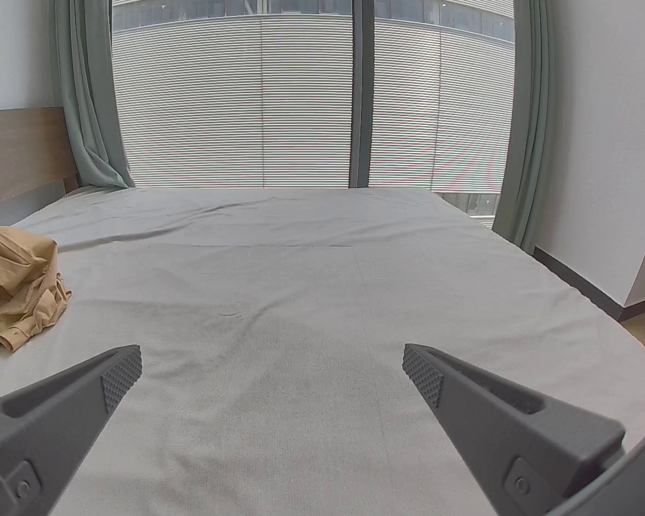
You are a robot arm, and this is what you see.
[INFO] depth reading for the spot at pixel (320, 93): 4 feet.
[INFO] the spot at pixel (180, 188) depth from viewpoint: 4 feet.
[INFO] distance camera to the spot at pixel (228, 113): 4 feet.
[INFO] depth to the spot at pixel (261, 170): 5 feet.
